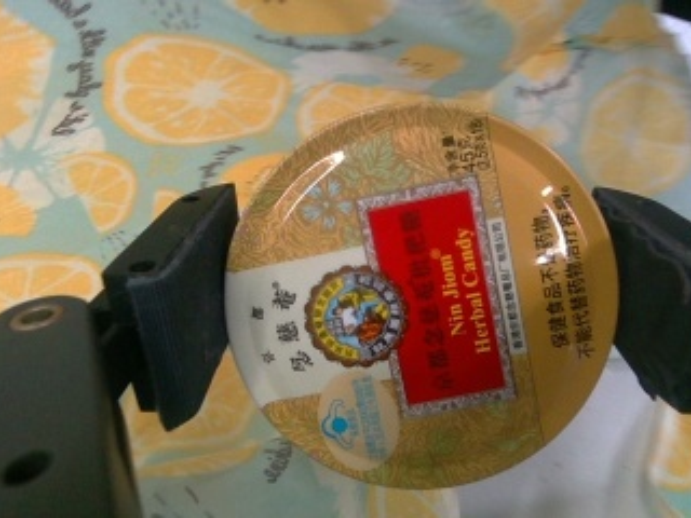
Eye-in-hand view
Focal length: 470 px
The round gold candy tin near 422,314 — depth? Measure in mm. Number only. 92
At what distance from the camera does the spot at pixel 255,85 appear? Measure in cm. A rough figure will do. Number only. 23
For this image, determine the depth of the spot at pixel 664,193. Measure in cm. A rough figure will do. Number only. 19
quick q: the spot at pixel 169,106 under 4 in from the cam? nope
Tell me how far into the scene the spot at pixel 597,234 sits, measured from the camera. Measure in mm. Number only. 88
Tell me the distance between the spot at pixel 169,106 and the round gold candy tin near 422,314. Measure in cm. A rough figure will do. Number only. 19
